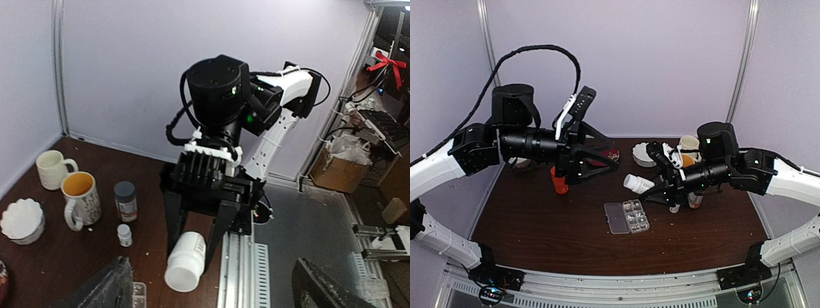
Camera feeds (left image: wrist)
**Question:** I need to line up with the small white bottle located at (124, 235). How far sideways in m?
**Answer:** I'd say 0.203 m to the left.

**Question:** how much further does the gripper need to advance to be level with the small white bottle located at (124, 235)
[m]
**Answer:** Approx. 0.276 m.

**Question:** For the dark-capped bottle located at (125, 201), what's the left/right correction for the gripper in m?
**Answer:** From here, 0.208 m to the left.

**Question:** how far in front of the tool tip is the dark-capped bottle located at (125, 201), along the approach
[m]
**Answer:** 0.336 m forward.

